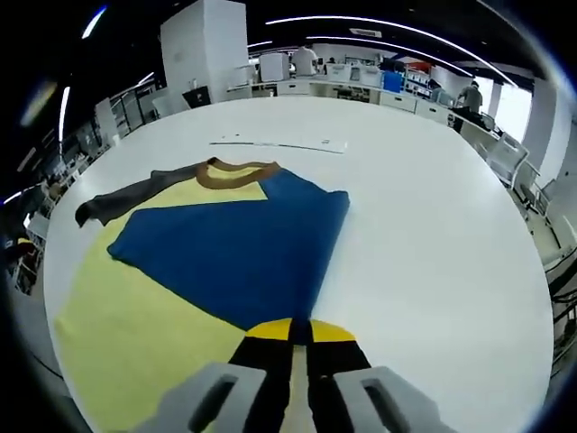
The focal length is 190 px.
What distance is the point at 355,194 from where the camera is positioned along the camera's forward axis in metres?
0.216

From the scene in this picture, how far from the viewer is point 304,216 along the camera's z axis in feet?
0.574

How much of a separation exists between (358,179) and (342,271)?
14.1cm

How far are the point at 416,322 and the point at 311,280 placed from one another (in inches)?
3.60

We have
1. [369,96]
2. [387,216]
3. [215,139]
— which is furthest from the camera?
[369,96]

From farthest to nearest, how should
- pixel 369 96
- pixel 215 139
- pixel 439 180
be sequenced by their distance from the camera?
1. pixel 369 96
2. pixel 215 139
3. pixel 439 180

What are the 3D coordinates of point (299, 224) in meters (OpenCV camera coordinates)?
(0.002, -0.006, 0.169)

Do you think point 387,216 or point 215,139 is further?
point 215,139

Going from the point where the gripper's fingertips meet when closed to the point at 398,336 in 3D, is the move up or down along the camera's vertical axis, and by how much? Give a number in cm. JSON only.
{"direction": "down", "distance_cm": 2.2}

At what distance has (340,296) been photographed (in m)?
0.136

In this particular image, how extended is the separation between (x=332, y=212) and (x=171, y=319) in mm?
175

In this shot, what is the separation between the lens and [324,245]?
0.502 feet

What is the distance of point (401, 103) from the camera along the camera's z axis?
1421 mm

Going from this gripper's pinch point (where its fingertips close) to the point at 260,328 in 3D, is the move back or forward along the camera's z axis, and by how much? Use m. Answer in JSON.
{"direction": "back", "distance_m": 0.039}

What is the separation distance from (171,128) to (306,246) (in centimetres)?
83.8

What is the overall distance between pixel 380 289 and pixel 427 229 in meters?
0.099

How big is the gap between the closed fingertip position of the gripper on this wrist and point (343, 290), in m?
0.028

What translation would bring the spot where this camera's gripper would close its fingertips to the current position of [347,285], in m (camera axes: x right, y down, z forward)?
(0.028, -0.012, 0.014)

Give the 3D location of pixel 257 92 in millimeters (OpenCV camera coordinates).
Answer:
(-714, -2442, 2664)

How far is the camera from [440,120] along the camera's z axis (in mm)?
1366

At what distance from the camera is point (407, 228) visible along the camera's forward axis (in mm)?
177

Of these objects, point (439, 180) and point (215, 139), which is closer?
point (439, 180)

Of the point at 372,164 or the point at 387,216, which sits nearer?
the point at 387,216

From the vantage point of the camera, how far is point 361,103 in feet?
2.093

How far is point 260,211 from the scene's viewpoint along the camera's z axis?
19.2cm

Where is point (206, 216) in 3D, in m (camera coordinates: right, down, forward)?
(-0.102, -0.016, 0.194)

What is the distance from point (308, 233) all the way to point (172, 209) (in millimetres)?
181
